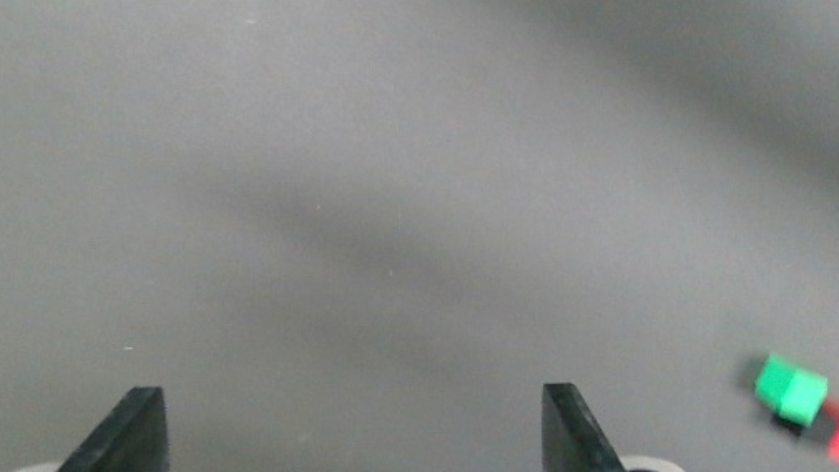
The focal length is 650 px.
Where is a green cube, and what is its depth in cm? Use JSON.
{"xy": [793, 389], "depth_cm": 56.7}
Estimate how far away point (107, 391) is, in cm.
50.1
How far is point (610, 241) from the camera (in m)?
0.54
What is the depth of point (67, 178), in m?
0.46
